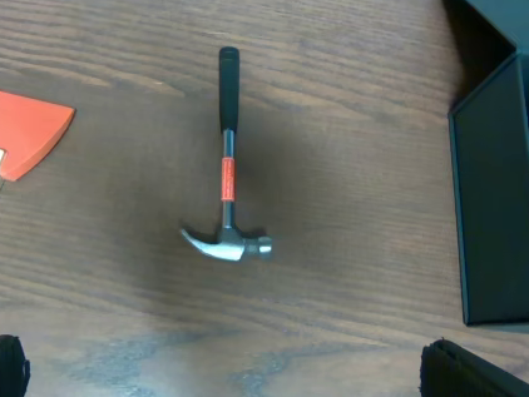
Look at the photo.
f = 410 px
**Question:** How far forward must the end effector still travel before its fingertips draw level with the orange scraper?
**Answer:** 23.6 cm

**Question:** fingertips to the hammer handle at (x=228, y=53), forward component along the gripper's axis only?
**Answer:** 30.2 cm

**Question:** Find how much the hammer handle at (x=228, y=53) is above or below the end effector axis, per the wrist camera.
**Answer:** Up: 4.5 cm

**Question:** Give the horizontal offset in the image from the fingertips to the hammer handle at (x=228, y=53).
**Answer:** Right: 0.3 cm

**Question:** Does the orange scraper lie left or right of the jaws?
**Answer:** Left

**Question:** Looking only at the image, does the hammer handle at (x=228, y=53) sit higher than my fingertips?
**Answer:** Yes

